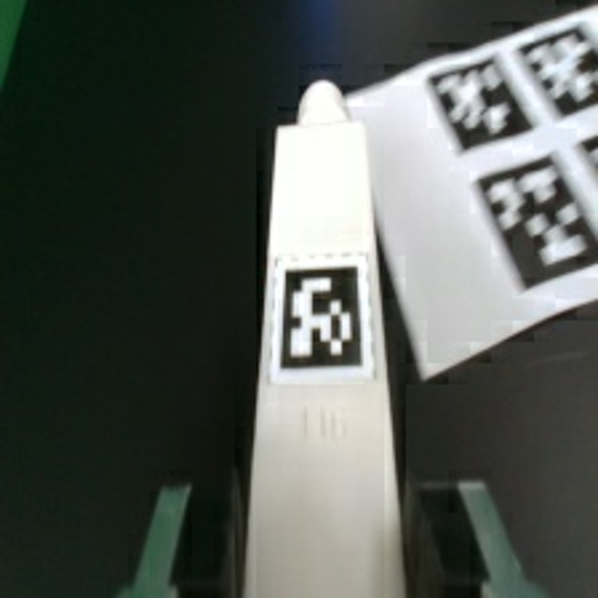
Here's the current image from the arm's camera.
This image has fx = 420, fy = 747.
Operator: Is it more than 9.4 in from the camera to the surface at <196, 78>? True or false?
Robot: True
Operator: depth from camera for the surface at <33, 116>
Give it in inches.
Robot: 12.2 in
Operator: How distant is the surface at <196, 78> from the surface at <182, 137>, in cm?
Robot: 4.3 cm
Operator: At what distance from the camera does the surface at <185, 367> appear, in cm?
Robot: 20.0 cm
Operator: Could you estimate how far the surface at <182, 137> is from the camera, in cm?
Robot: 27.8 cm
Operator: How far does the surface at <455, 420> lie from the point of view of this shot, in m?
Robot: 0.174 m
